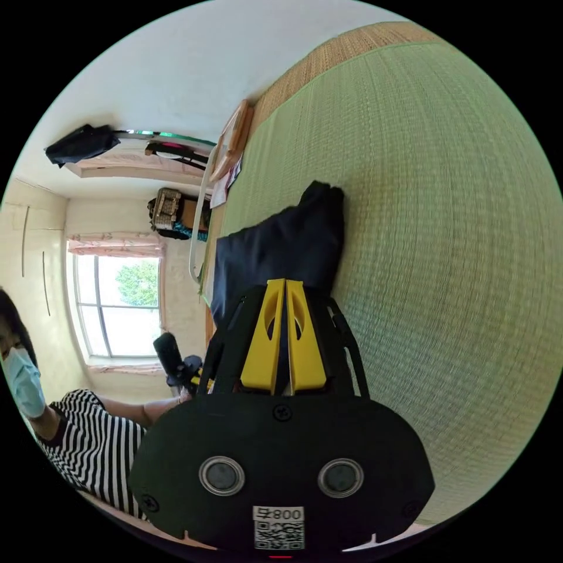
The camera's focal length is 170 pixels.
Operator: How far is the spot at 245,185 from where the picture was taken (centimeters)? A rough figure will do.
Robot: Depth: 50 centimeters.
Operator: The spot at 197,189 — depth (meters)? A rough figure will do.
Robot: It's 1.84 meters away.
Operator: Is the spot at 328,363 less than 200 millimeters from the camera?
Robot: yes
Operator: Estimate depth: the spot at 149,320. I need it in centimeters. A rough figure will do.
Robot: 278 centimeters, roughly.
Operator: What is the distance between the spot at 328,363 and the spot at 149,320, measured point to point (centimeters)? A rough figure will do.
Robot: Looks like 401 centimeters.
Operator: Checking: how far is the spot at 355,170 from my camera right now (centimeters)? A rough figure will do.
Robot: Close to 18 centimeters.
